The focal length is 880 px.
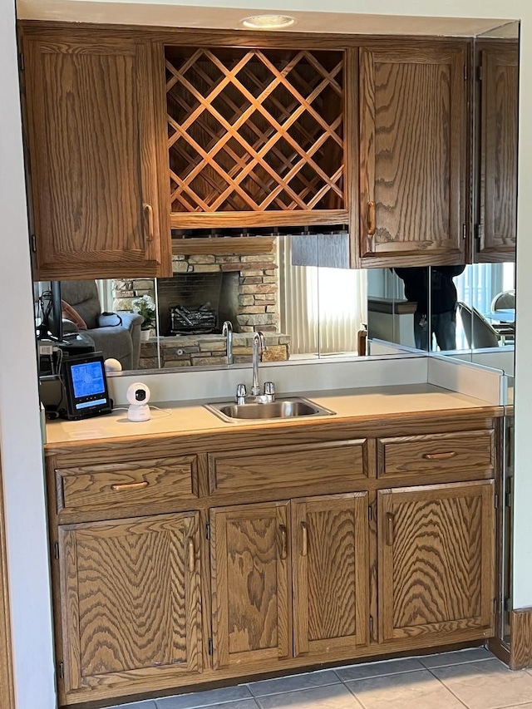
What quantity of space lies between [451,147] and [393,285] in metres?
0.63

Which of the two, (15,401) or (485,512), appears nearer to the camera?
(15,401)

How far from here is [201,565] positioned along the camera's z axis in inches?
116

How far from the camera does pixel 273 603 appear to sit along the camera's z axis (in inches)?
119

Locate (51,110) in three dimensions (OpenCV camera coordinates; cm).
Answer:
(-70, -80, 288)

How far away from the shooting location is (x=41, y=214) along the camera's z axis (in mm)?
2916

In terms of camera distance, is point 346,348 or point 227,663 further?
point 346,348

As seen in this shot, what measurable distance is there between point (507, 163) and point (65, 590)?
2.09 meters

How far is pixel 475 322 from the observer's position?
134 inches

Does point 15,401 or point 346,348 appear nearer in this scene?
point 15,401

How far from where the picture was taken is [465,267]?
3469 mm

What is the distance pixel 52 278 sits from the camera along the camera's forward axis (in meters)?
2.95

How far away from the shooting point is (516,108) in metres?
3.07

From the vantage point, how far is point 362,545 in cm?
309

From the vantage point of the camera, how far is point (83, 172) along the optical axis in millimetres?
2938

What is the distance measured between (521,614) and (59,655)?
5.36ft

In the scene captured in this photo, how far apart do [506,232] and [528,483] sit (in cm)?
91

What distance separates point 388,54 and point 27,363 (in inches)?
65.5

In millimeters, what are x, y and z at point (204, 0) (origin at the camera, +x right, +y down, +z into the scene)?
(-194, -1107, 2762)

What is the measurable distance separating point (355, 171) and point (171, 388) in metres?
1.07

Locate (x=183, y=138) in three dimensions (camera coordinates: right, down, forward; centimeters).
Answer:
(-29, -75, 308)
